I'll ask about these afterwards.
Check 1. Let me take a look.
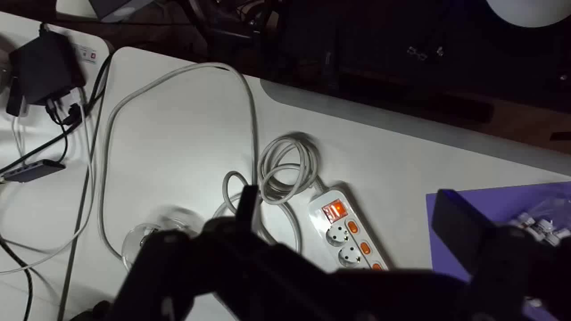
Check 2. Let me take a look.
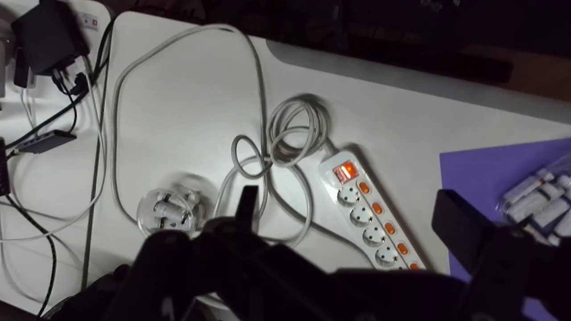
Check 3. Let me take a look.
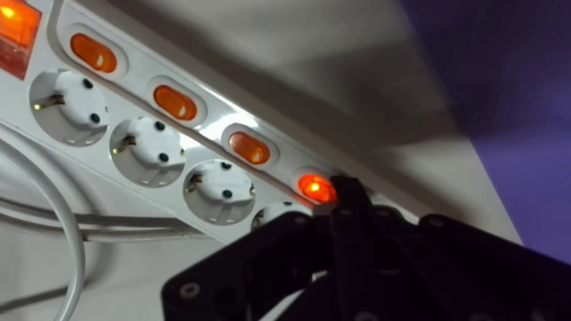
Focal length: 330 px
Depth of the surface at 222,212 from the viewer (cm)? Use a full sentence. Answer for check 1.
The z-distance from the camera to the surface at 222,212 is 64.7 centimetres.
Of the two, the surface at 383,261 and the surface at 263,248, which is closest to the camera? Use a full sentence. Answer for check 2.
Between the surface at 383,261 and the surface at 263,248, the lens is nearest to the surface at 263,248.
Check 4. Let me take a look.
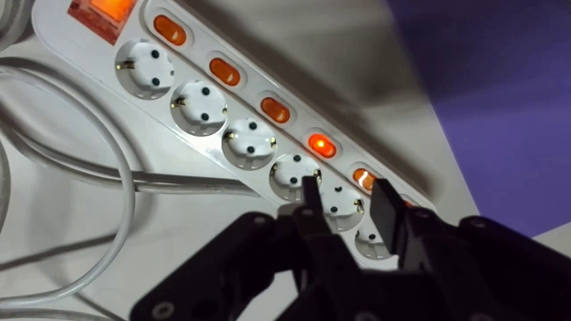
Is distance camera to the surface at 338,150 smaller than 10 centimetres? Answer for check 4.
No.
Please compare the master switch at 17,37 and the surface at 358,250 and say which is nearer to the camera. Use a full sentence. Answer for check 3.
Between the master switch at 17,37 and the surface at 358,250, the one that comes first in depth is the surface at 358,250.
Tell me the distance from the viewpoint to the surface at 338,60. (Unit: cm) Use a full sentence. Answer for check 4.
The distance from the camera to the surface at 338,60 is 24.8 centimetres.
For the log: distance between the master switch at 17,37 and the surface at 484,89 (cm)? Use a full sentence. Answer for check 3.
The 3D distance between the master switch at 17,37 and the surface at 484,89 comes to 23.6 centimetres.
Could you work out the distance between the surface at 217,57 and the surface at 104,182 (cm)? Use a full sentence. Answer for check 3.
The distance of the surface at 217,57 from the surface at 104,182 is about 12.1 centimetres.
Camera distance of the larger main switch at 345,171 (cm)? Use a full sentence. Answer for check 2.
From where the picture was taken, the larger main switch at 345,171 is about 56.1 centimetres away.
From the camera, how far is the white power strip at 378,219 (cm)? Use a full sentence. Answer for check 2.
The white power strip at 378,219 sits 56.6 centimetres from the camera.
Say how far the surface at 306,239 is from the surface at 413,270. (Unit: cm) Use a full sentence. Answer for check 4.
Measured in 3D, the distance from the surface at 306,239 to the surface at 413,270 is 3.4 centimetres.
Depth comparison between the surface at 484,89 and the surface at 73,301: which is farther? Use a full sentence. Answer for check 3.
Of the surface at 484,89 and the surface at 73,301, the one with the larger depth is the surface at 73,301.
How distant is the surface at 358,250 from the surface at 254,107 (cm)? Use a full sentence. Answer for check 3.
From the surface at 254,107 to the surface at 358,250 it is 9.9 centimetres.
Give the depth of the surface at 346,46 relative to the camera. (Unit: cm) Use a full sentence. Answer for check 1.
The camera is separated from the surface at 346,46 by 61.9 centimetres.
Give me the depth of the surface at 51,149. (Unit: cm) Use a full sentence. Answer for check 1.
In camera coordinates, the surface at 51,149 has a depth of 70.8 centimetres.
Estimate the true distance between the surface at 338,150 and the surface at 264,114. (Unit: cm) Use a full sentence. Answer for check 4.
The distance separating the surface at 338,150 and the surface at 264,114 is roughly 5.8 centimetres.
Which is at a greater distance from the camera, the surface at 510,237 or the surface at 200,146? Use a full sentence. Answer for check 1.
Looking at the surface at 510,237 and the surface at 200,146, the one further back is the surface at 200,146.
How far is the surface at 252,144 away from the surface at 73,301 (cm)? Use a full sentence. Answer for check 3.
distance from the surface at 252,144 to the surface at 73,301 is roughly 19.3 centimetres
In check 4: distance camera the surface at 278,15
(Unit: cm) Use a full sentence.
The picture puts the surface at 278,15 at a depth of 23.7 centimetres.
